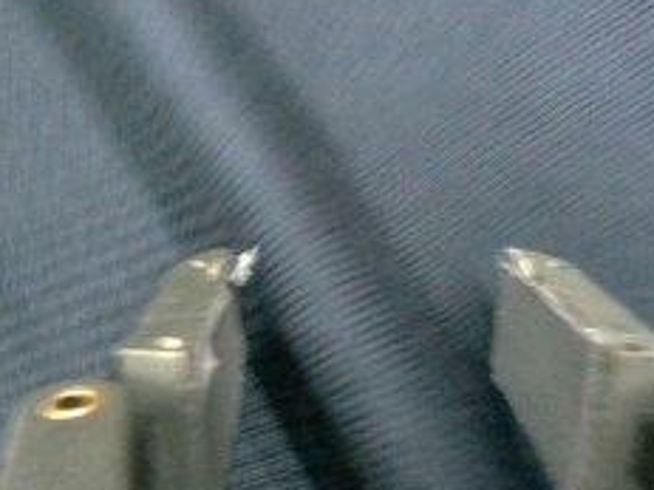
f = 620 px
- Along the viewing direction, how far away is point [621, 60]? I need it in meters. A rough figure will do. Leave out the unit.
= 0.14
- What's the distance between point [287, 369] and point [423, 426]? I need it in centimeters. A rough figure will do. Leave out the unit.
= 3
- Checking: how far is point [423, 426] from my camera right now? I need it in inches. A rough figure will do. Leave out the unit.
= 4
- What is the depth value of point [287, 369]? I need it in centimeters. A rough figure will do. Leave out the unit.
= 12
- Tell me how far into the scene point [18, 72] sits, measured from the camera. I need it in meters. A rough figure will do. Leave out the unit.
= 0.15
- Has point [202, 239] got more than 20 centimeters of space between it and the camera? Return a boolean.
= false
